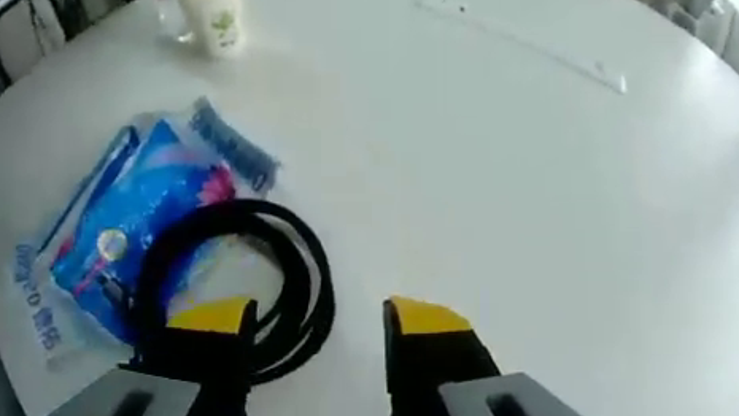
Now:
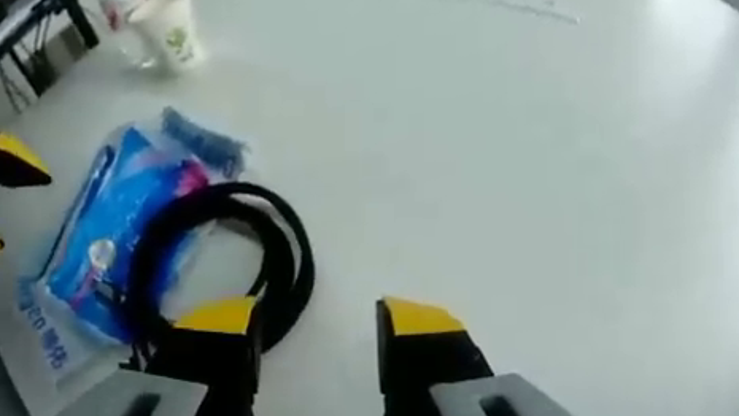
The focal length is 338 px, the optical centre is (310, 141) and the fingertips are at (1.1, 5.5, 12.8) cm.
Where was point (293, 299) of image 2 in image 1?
[308, 333]
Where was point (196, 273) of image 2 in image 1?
[209, 286]
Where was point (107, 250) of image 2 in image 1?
[117, 241]
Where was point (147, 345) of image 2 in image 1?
[144, 346]
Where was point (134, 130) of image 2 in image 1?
[164, 123]
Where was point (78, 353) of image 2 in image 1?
[72, 338]
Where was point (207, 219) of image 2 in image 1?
[227, 233]
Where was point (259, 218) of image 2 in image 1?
[282, 241]
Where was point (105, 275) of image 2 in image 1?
[114, 270]
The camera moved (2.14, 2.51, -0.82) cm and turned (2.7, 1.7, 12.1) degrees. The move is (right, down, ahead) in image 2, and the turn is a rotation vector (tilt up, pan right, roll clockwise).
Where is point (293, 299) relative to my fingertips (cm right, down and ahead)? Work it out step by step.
In image 1: (308, 333)
Lens distortion: too large to triangulate
Estimated depth ≈ 14.7 cm
Right of the camera ≈ -0.8 cm
Down from the camera ≈ 7.5 cm
Offset = (right, down, depth) - fingertips = (-0.8, 7.5, 14.7) - (1.1, 5.5, 12.8) = (-1.9, 2.0, 1.9) cm
Would the fingertips close on that exact spot? no
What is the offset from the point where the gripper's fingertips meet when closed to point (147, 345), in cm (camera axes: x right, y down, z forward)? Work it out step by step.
In image 1: (144, 346)
Lens distortion: too large to triangulate
Estimated depth ≈ 13.5 cm
Right of the camera ≈ -8.4 cm
Down from the camera ≈ 10.5 cm
Offset = (right, down, depth) - fingertips = (-8.4, 10.5, 13.5) - (1.1, 5.5, 12.8) = (-9.5, 5.0, 0.7) cm
Would the fingertips close on that exact spot? no
